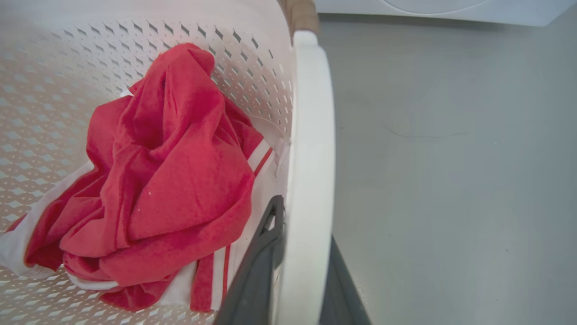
How far from the camera would you say the surface at 64,160 is? Measure in inches. Answer in JSON. Answer: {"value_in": 9.0}
Under 4.2 inches from the camera, the surface at 40,133? Answer in JSON. Answer: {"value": false}
How far back from the lens is the surface at 42,131? Measure in inches. Answer in JSON. Answer: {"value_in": 8.4}
Give the 3D distance separating the surface at 40,133 and the surface at 64,160. Measure in inches. Answer in JSON. Answer: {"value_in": 1.3}
